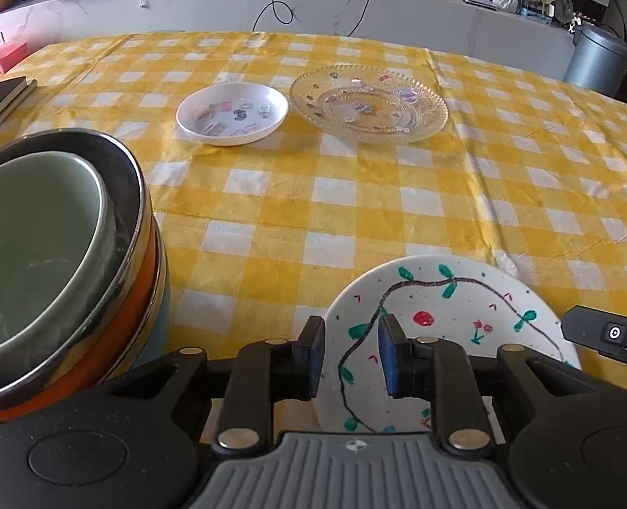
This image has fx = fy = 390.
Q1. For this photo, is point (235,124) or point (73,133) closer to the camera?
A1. point (73,133)

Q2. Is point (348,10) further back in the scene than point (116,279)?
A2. yes

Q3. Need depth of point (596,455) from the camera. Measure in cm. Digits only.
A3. 4.6

